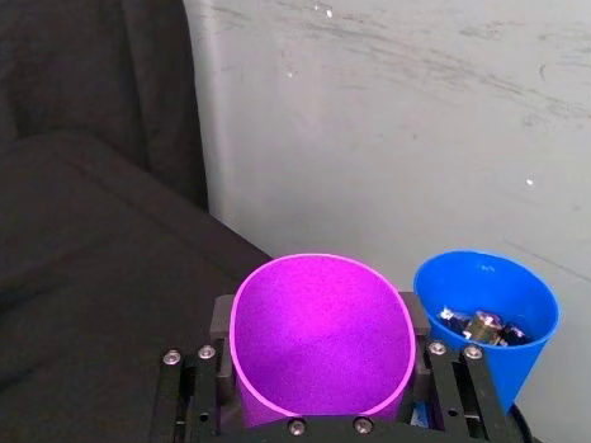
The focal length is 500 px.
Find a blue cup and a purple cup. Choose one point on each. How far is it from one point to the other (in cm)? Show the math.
Blue cup: pixel (466, 282), depth ≈ 25.9 cm
Purple cup: pixel (322, 330), depth ≈ 17.0 cm
Difference in the image plane ≈ 8.2 cm
Depth difference = 25.9 - 17.0 = 8.9 cm
Distance = √(difference in the image plane² + depth difference²) = √(8.2² + 8.9²) = 12.1 cm
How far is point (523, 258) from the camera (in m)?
0.603
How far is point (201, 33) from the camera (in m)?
0.983
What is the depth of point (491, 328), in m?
0.235
